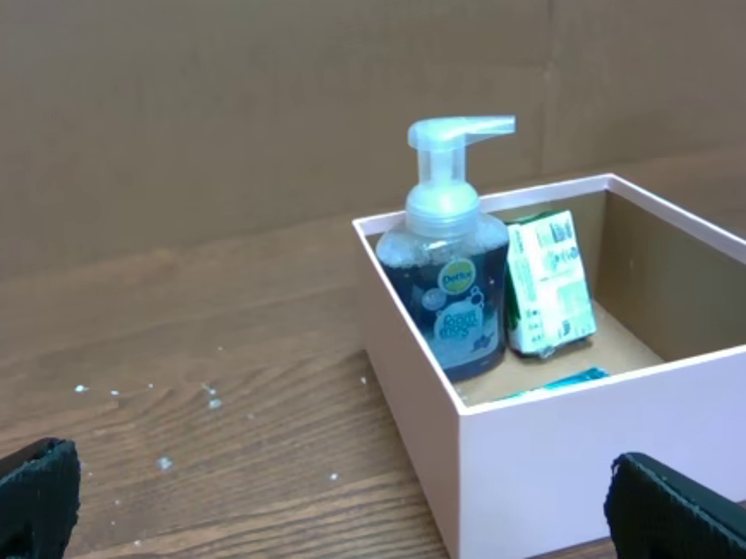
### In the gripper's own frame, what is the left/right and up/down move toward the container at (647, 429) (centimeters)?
Go 12.4 centimeters right and 8.2 centimeters down.

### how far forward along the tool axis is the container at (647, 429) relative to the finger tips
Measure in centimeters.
Around 10.3 centimeters to go.

